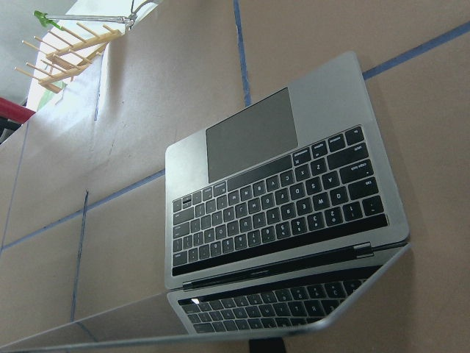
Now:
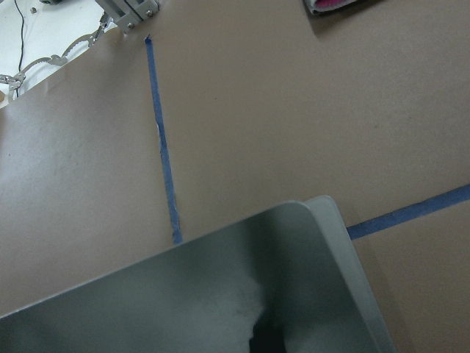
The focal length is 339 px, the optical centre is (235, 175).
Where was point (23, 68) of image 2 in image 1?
[134, 9]
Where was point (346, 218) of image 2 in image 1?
[363, 66]
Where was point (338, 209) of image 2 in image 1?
[359, 61]
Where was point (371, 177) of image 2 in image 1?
[386, 35]
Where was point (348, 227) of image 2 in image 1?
[364, 72]
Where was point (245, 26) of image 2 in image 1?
out of view
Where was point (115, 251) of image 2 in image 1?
[205, 115]
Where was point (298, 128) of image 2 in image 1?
[338, 10]
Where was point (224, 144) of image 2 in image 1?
[283, 31]
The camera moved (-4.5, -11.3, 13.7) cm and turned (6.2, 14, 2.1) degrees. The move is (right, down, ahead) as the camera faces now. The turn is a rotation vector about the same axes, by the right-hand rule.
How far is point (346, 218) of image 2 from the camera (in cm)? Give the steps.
Same point in image 1: (363, 66)
Lens distortion: small
Without the rotation = (363, 66) rotated by (-6.2, -14, -2.1) degrees = (269, 108)
Shift in y = 108 − 218 = -110 px
Pixels from centre = 108 − 175 = -67 px
Depth = (focal length × move down − pixels from centre × move ahead) ÷ shift = (339 × (-11.3) − (-67) × 13.7) ÷ (-110) = (-3830.7 − (-917.9)) ÷ (-110) = -2912.8 ÷ (-110) = 26.5 cm
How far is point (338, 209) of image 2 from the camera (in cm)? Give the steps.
Same point in image 1: (359, 61)
Lens distortion: small
Without the rotation = (359, 61) rotated by (-6.2, -14, -2.1) degrees = (266, 103)
Shift in y = 103 − 209 = -106 px
Pixels from centre = 103 − 175 = -72 px
Depth = (focal length × move down − pixels from centre × move ahead) ÷ shift = (339 × (-11.3) − (-72) × 13.7) ÷ (-106) = (-3830.7 − (-986.4)) ÷ (-106) = -2844.3 ÷ (-106) = 26.8 cm
